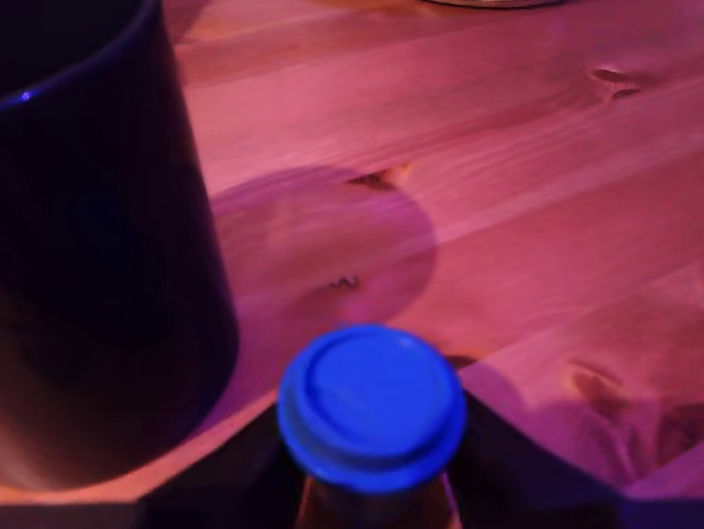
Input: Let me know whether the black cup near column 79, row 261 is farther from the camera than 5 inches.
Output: no
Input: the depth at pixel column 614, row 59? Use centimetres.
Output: 29.1 centimetres
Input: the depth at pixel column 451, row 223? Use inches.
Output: 7.9 inches
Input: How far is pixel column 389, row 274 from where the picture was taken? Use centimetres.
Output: 18.2 centimetres
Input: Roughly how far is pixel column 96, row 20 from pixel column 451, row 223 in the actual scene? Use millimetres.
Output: 128 millimetres
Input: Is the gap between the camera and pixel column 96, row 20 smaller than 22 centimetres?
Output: yes
